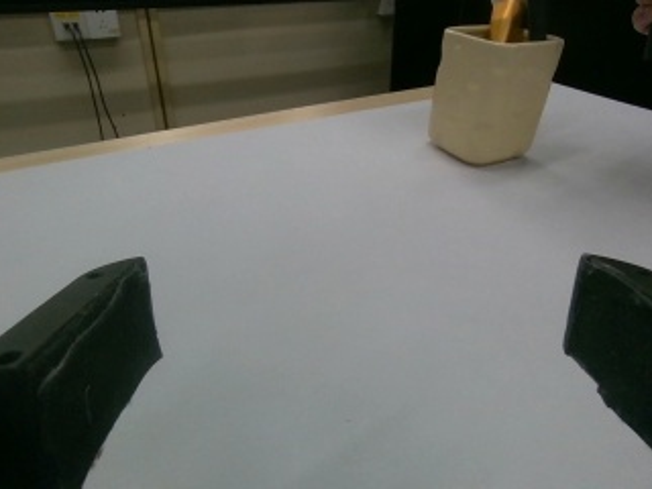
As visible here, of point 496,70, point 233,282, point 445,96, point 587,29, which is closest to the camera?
point 233,282

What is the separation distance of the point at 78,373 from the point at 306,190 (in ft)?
1.03

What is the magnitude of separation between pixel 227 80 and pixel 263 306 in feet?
4.78

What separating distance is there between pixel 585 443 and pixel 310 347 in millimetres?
131

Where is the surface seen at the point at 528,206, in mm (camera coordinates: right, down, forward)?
(164, -30, 360)

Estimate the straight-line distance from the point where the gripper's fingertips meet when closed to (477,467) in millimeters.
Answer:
121

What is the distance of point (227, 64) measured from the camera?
4.951ft

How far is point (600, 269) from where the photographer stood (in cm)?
8.5

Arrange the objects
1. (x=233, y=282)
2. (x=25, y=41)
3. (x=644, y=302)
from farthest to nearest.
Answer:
(x=25, y=41), (x=233, y=282), (x=644, y=302)

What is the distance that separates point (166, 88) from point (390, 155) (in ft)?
4.08

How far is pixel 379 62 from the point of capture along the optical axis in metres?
1.85

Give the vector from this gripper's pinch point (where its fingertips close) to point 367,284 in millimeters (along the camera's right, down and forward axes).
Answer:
(18, 17, 159)

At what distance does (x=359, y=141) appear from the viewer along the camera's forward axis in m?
0.46

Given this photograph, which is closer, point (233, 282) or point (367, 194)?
point (233, 282)

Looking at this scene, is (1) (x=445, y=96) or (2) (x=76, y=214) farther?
(1) (x=445, y=96)

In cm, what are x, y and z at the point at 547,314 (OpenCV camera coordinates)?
(12.7, 4.1, 25.7)

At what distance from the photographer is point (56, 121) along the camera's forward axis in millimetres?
1291

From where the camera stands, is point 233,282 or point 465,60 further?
point 465,60

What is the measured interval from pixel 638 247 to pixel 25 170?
496mm

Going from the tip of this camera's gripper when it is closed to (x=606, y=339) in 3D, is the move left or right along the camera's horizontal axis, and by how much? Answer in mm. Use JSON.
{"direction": "right", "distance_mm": 46}

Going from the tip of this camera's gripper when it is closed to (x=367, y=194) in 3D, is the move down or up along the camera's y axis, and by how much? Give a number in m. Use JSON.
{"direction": "up", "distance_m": 0.049}

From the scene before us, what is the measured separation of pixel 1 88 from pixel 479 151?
1.33 m

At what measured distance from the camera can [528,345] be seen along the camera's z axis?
0.24m

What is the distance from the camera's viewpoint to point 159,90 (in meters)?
1.43

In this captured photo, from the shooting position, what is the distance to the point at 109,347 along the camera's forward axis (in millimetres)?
72

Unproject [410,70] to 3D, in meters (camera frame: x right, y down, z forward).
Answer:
(0.274, -0.566, 1.439)

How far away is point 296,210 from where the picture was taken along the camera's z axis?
34.2 centimetres
